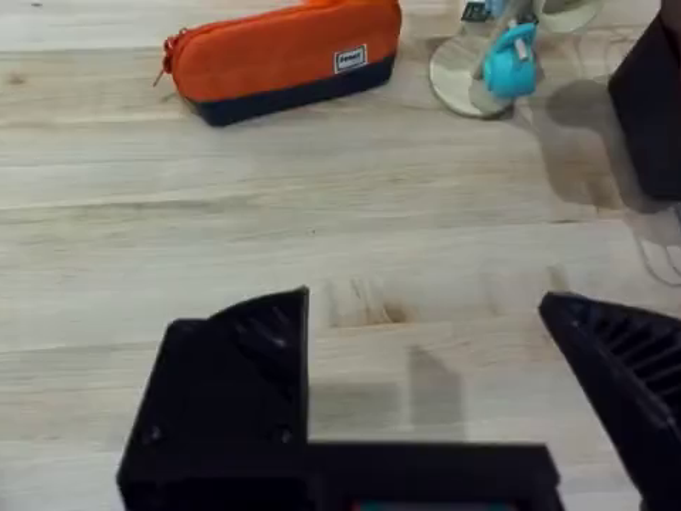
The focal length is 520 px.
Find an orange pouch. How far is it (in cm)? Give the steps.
Position in the image: (284, 57)
Edges: (174, 84), (400, 30)
Apparent size = sqrt((400 - 174)**2 + (84 - 30)**2) = 232 px
Actual size ~ 23.3 cm
Depth = focal length * actual size / apparent size = 520 * 23.3 / 232 = 52.2 cm
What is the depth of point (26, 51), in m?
0.56
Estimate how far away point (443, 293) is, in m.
0.50
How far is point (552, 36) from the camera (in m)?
0.60
